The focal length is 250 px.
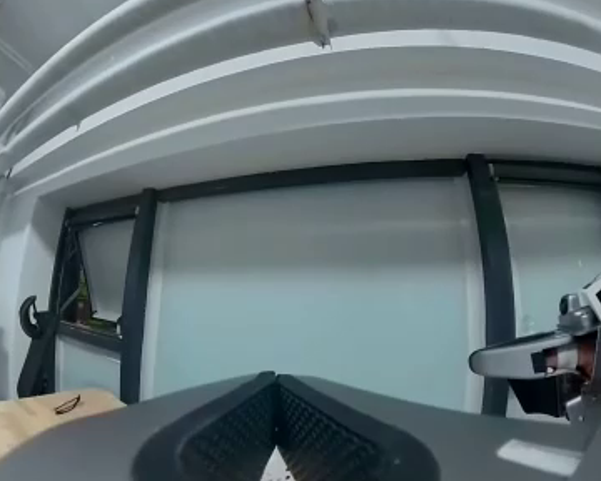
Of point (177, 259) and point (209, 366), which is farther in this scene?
point (177, 259)

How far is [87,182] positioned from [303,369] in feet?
5.179

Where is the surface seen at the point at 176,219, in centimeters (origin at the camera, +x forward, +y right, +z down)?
(135.3, -71.8, -12.7)

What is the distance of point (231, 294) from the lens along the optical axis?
117.1 centimetres

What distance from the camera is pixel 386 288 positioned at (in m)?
1.043

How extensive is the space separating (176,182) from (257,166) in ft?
1.673

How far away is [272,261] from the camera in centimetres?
117.2

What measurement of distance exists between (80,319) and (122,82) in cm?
176.8

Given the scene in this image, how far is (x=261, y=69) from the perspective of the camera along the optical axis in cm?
88.7

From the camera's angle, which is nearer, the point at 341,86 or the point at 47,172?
the point at 341,86

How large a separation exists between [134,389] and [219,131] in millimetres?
1387

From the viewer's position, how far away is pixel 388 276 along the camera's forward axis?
1.055 m

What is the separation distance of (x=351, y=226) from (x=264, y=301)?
0.526 m

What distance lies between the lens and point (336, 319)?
1049 mm

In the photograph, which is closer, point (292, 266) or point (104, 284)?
point (292, 266)

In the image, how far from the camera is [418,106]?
83.1 centimetres

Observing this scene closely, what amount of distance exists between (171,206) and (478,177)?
1596 mm

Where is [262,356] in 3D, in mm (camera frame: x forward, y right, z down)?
(1066, -164, 528)

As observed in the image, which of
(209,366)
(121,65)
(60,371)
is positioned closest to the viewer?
(121,65)

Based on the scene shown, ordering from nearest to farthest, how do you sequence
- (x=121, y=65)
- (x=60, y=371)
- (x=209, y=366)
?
(x=121, y=65) → (x=209, y=366) → (x=60, y=371)

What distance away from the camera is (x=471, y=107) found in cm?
79.4

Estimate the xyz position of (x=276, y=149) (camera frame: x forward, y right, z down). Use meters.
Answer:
(1.030, -0.098, -0.385)

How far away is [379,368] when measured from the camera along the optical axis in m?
0.963
